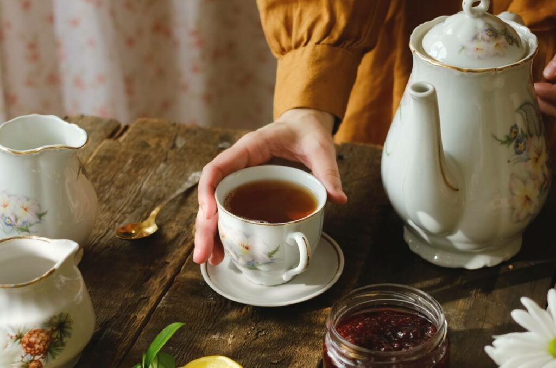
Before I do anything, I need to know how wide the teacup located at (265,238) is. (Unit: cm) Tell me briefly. About 9.1 centimeters across.
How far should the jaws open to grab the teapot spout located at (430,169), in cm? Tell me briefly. Probably around 4.3 centimeters.
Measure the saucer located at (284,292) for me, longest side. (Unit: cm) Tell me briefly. Estimated 12.1 centimeters.
